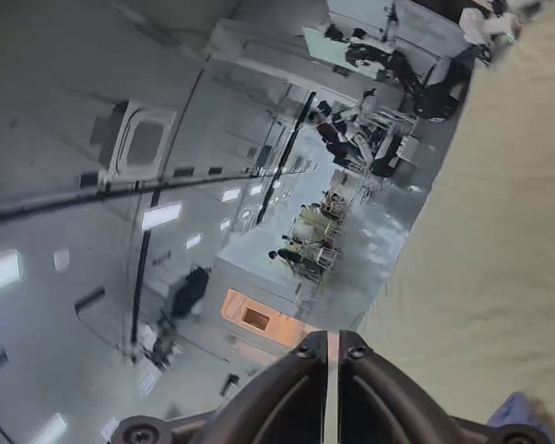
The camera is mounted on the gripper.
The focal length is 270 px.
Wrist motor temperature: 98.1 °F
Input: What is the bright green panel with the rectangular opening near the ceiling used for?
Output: The panel is orange, not green; its use isn't clear.
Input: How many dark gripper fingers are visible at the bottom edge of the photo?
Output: Two.
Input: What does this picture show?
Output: A tilted view from a gripper camera of a large indoor workspace, with a pale yellowish surface on the right, people and equipment in the background, and a ceiling with lights on the left.
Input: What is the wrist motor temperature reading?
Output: 98.1 °F
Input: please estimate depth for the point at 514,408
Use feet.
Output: Looks like 0.6 feet.
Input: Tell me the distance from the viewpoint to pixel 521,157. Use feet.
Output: About 1.2 feet from the camera.
